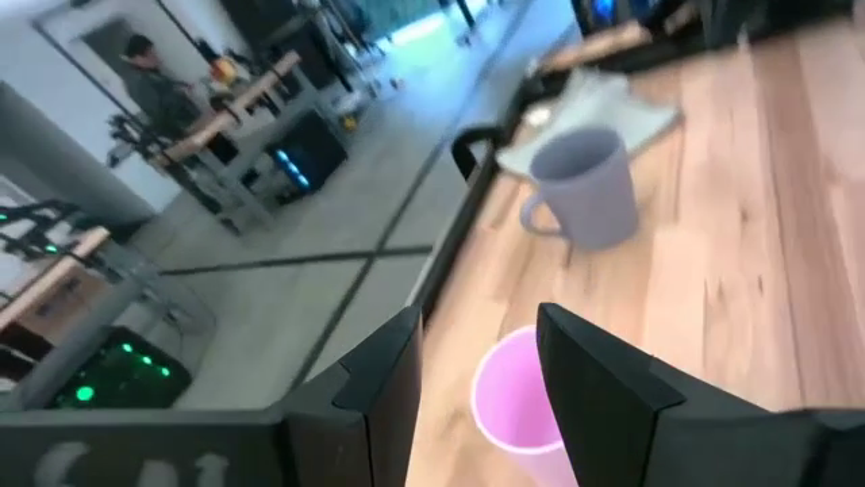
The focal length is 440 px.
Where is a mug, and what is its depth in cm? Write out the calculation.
Pixel: (604, 215)
Opposite edges: (579, 129), (579, 246)
Size in pixels = 246 - 129 = 117 px
Actual size ~ 11.6 cm
Depth = focal length * actual size / size in pixels = 440 * 11.6 / 117 = 43.6 cm
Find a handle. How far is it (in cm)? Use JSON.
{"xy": [535, 200], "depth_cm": 41.9}
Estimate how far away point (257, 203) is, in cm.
317.4
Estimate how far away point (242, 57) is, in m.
3.226
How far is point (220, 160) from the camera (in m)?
3.057
